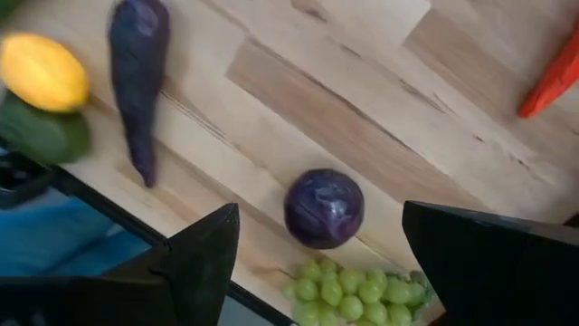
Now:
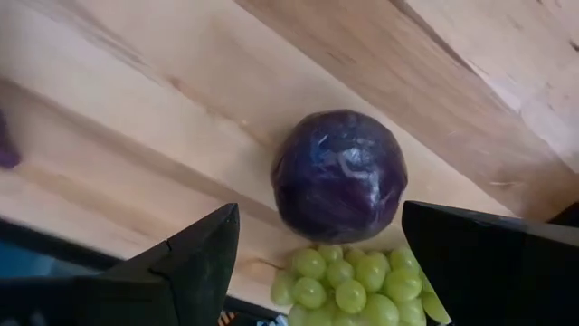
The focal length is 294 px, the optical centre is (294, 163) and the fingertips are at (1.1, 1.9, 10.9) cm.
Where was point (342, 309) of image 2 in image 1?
[326, 301]
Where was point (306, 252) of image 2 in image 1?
[309, 264]
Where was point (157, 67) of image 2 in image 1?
[231, 139]
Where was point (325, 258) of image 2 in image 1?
[321, 269]
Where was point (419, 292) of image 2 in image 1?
[379, 297]
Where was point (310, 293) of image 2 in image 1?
[306, 289]
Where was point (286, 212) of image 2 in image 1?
[290, 227]
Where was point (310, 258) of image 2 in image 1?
[310, 267]
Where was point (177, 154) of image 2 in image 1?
[235, 188]
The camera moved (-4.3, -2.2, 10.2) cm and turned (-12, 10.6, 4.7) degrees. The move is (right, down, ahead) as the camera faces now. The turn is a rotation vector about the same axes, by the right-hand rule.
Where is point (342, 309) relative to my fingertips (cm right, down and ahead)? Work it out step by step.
Same point in image 1: (326, 301)
Lens distortion: small
With the camera's turn undone = (326, 301) rotated by (12, -10.6, -4.7) degrees = (279, 230)
Parallax in y = 230 - 309 = -79 px
Pixels from centre = 230 - 163 = 67 px
Depth = (focal length × move down - pixels from centre × move ahead) / parallax = (294 × (-2.2) - 67 × 10.2) / (-79) = (-646.8 - 683.4) / (-79) = -1330.2 / (-79) = 16.8 cm
Right of the camera = (x - centre x) × depth / focal length = (342 - 294) × 16.8 / 294 = 2.7 cm
Down from the camera = (y - centre y) × depth / focal length = (309 - 163) × 16.8 / 294 = 8.3 cm
From the fingertips = (right, down, depth) - fingertips = (2.7, 8.3, 16.8) - (1.1, 1.9, 10.9) = (1.6, 6.4, 5.9) cm
Would closing now pinch that exact spot? no
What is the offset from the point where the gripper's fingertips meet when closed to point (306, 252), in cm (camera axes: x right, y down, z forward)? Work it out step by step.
Same point in image 1: (309, 264)
Lens distortion: small
With the camera's turn undone = (309, 264) rotated by (12, -10.6, -4.7) degrees = (260, 200)
Parallax in y = 200 - 252 = -52 px
Pixels from centre = 200 - 163 = 37 px
Depth = (focal length × move down - pixels from centre × move ahead) / parallax = (294 × (-2.2) - 37 × 10.2) / (-52) = (-646.8 - 377.4) / (-52) = -1024.2 / (-52) = 19.7 cm
Right of the camera = (x - centre x) × depth / focal length = (306 - 294) × 19.7 / 294 = 0.8 cm
Down from the camera = (y - centre y) × depth / focal length = (252 - 163) × 19.7 / 294 = 6.0 cm
From the fingertips = (right, down, depth) - fingertips = (0.8, 6.0, 19.7) - (1.1, 1.9, 10.9) = (-0.3, 4.1, 8.8) cm
Would closing now pinch that exact spot? no
